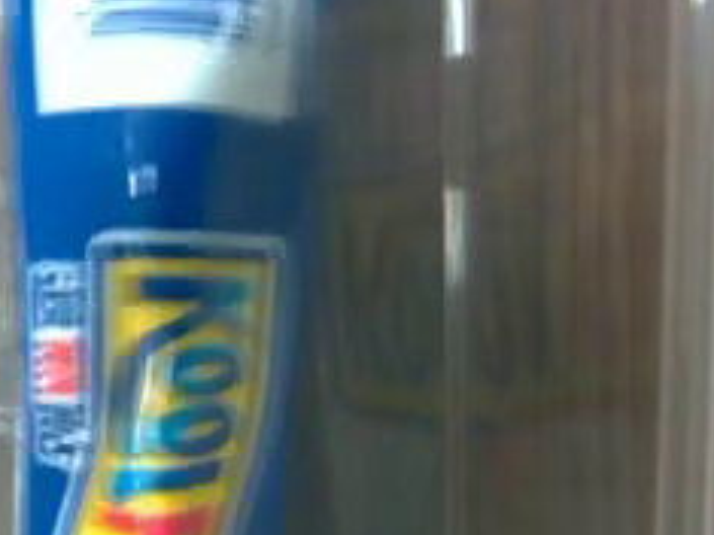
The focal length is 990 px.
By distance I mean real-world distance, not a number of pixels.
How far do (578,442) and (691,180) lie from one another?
5.7 cm

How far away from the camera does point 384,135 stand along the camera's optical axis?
0.187 metres

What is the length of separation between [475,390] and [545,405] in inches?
0.65

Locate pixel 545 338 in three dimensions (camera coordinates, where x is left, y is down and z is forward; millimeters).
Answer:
(-36, 14, 207)

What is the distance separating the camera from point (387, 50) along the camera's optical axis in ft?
0.610

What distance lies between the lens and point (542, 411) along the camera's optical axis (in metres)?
0.208

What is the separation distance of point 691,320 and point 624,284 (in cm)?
1.9

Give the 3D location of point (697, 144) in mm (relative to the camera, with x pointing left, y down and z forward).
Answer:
(-66, -24, 219)

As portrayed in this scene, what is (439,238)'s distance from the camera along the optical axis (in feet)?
0.637

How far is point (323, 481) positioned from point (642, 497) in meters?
0.073

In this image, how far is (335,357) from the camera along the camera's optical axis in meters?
0.187

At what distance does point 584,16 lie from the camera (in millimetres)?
204

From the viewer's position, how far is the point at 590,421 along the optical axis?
213mm

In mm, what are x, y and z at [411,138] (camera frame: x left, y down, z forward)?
(-9, -24, 190)

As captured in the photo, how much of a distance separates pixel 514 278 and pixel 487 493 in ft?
0.141

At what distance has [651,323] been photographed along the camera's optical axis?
0.218 m

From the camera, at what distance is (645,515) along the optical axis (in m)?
0.222
